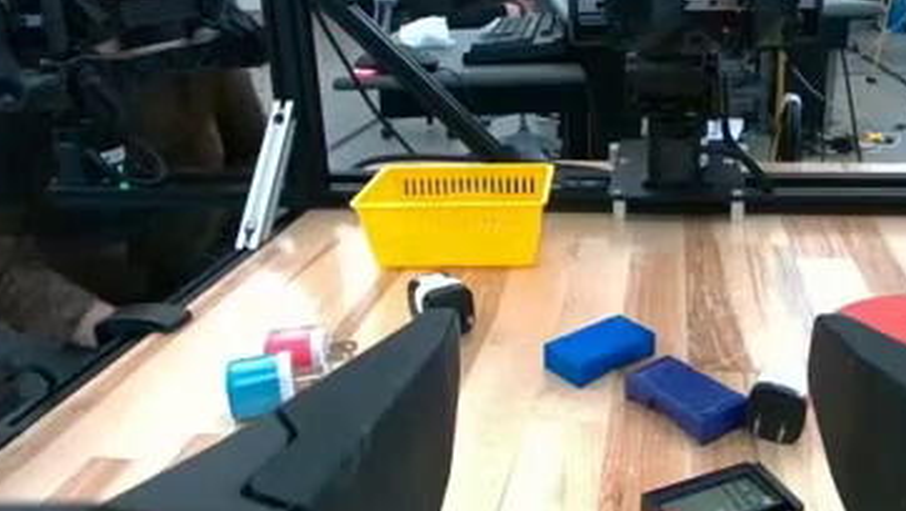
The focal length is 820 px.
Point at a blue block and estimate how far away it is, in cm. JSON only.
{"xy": [591, 351], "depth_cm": 48.6}
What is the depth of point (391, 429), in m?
0.077
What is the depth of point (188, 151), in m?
0.871
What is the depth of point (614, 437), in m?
0.426
